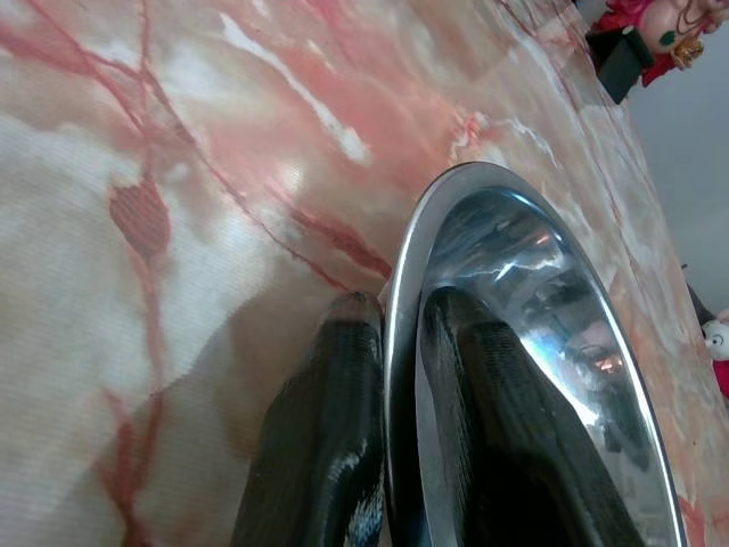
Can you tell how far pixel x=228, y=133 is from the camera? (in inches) Roughly 6in.
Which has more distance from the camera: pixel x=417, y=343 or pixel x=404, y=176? That would be pixel x=404, y=176.
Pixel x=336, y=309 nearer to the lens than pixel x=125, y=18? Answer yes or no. Yes.
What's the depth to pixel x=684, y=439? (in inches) Pixel x=684, y=439 sits about 14in away.
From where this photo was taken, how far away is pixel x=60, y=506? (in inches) 3in from the camera.
